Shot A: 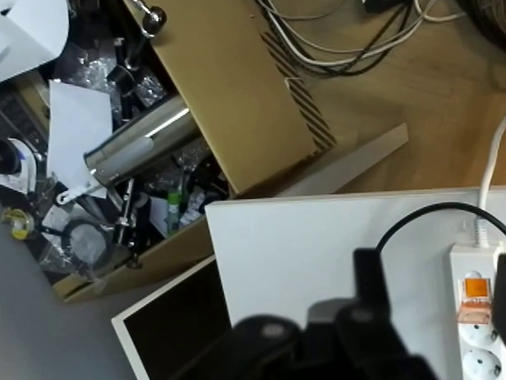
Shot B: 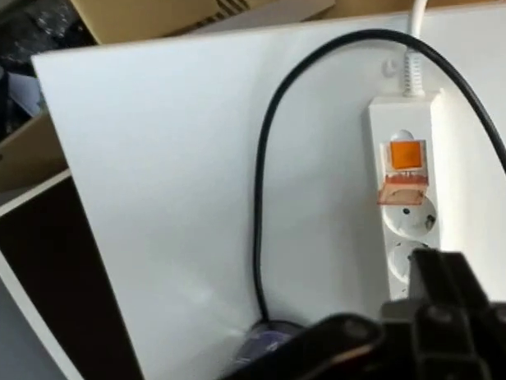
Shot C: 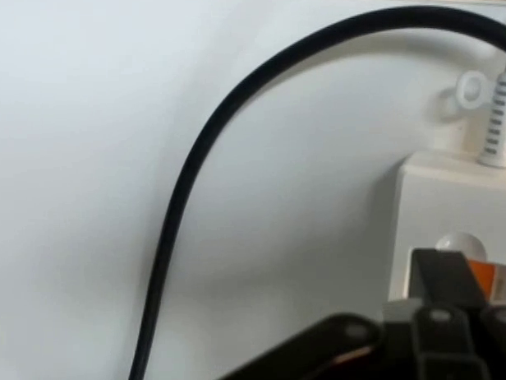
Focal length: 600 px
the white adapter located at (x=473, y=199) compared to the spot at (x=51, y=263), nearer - the white adapter located at (x=473, y=199)
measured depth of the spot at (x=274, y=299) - 0.3 m
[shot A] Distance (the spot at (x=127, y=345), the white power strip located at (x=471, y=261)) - 0.8 m
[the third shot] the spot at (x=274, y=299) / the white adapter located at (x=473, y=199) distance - 0.1 m
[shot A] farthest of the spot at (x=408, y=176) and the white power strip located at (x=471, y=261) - the spot at (x=408, y=176)
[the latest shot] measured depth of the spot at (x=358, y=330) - 0.1 m
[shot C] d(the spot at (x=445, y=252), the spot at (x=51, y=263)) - 0.2 m
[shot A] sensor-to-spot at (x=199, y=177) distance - 1.2 m
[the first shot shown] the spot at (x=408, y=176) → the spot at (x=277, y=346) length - 1.3 m
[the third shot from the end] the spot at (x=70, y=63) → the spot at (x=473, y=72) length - 0.8 m
